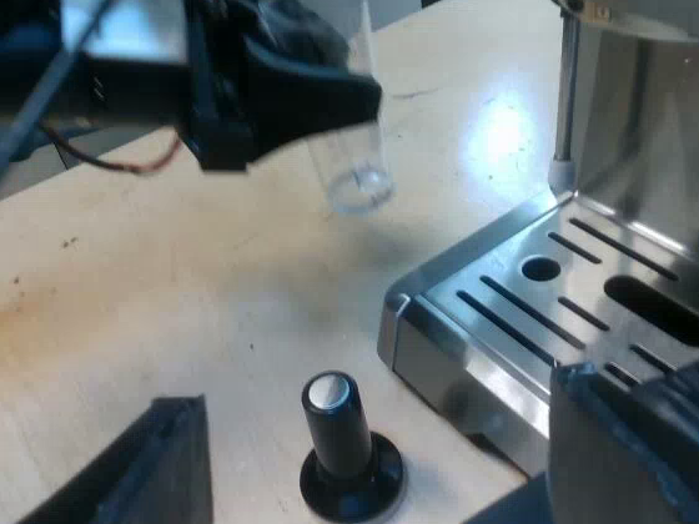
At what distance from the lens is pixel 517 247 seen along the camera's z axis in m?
0.395

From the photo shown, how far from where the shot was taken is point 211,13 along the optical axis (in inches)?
14.30

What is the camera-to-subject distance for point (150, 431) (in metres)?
0.100

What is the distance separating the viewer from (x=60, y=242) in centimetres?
56.7

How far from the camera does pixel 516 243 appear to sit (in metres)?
0.398

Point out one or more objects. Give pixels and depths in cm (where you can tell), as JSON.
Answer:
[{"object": "table", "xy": [146, 315], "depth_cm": 49.0}, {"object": "tamper", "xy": [348, 452], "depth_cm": 33.5}, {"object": "glass", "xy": [352, 140]}]

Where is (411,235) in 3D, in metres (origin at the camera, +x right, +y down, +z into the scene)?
(0.041, -0.018, 0.508)

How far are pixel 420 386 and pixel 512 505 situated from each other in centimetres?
21.3

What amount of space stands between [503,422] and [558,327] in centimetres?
5.1

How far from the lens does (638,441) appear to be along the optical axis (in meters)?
0.090

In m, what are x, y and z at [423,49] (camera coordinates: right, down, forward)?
(0.069, -0.198, 0.710)

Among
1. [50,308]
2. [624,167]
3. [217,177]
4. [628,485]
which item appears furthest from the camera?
[217,177]

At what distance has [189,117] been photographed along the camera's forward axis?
350 millimetres

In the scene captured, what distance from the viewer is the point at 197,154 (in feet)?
1.053

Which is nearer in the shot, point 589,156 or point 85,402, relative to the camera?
point 589,156

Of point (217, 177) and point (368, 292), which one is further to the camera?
point (217, 177)

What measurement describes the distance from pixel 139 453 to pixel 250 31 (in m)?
0.308

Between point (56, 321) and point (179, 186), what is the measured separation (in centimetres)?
14.9
